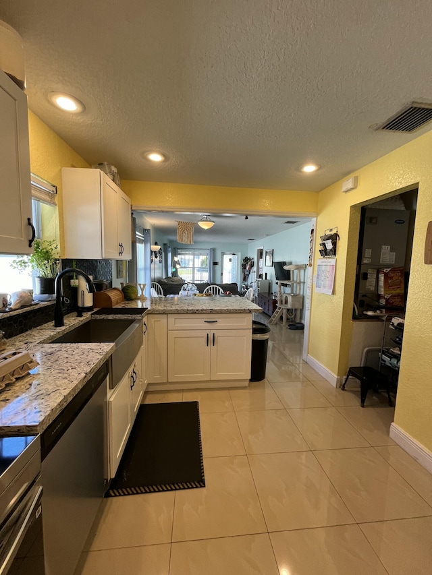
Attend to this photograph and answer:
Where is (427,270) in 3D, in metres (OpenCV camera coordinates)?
(1.52, -0.12, 1.69)

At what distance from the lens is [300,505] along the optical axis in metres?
1.39

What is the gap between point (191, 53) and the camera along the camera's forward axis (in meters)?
1.13

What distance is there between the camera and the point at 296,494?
1459 millimetres

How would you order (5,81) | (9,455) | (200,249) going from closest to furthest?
1. (9,455)
2. (5,81)
3. (200,249)

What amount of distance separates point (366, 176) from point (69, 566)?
331cm

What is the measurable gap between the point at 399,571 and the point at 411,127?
8.43 feet

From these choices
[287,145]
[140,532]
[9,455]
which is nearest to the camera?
[9,455]

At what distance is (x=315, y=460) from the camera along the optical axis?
5.62 ft

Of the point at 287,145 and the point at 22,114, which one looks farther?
the point at 287,145

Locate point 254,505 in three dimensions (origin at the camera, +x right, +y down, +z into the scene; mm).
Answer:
(228, 1282, 1388)

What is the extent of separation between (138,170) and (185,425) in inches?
102

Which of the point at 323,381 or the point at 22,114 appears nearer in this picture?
the point at 22,114

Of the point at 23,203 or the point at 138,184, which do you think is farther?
the point at 138,184

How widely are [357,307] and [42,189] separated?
3299 millimetres

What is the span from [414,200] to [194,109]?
9.35 feet

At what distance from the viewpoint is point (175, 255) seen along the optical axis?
10820 mm

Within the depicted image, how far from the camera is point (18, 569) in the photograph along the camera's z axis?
63cm

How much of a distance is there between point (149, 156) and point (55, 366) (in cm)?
196

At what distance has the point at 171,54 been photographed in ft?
3.74

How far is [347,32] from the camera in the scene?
3.30 feet

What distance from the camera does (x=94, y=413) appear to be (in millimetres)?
1158

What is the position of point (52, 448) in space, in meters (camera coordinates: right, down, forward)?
(-0.56, 0.56, 0.82)
